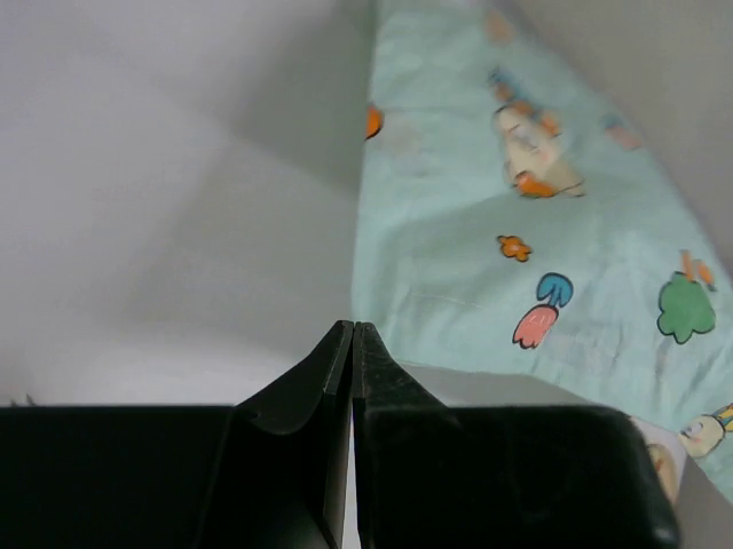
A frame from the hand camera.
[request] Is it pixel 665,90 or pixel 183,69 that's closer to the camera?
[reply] pixel 183,69
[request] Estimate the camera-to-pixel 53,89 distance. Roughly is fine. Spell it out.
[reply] ten inches
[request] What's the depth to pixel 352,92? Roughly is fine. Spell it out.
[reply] fifteen inches
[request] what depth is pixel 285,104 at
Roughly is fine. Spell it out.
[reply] thirteen inches
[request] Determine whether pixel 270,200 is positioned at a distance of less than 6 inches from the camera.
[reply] no
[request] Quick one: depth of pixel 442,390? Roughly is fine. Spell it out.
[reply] seventeen inches
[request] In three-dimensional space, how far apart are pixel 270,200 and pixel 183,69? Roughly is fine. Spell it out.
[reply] four inches
